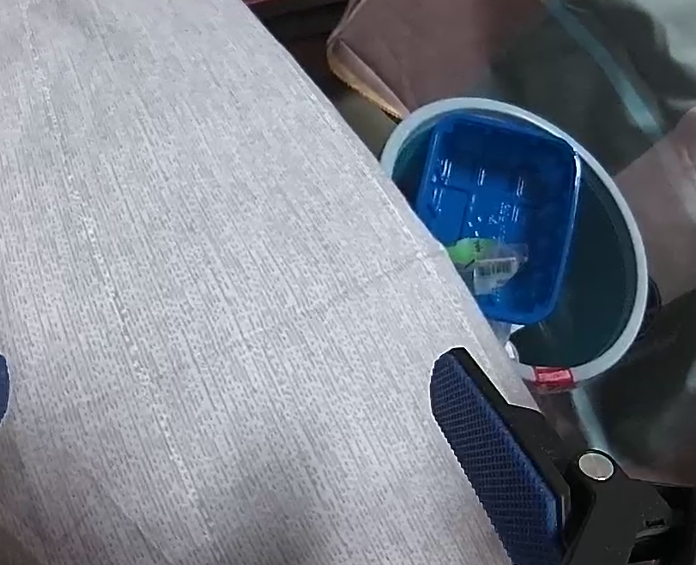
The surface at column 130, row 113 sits 23.2 centimeters from the camera.
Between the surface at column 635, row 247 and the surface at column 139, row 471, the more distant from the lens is the surface at column 635, row 247.
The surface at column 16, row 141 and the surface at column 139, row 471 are 16.4 centimeters apart.
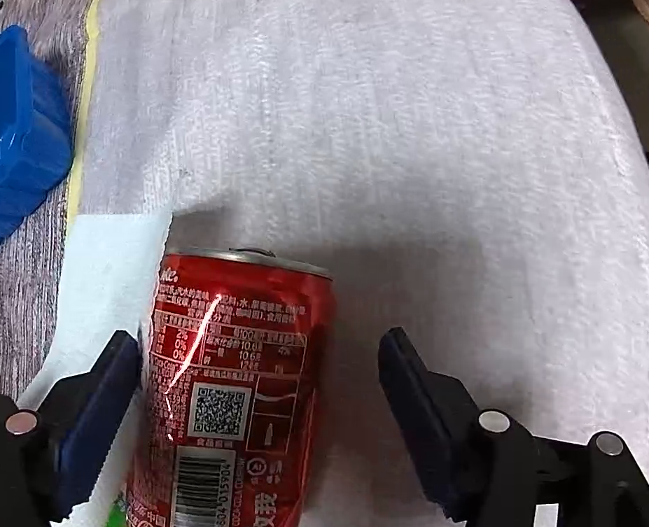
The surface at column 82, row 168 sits 21.0 centimeters from the camera.
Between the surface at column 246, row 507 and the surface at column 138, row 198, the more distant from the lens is the surface at column 138, row 198.
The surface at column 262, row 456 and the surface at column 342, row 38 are 15.8 centimeters apart.
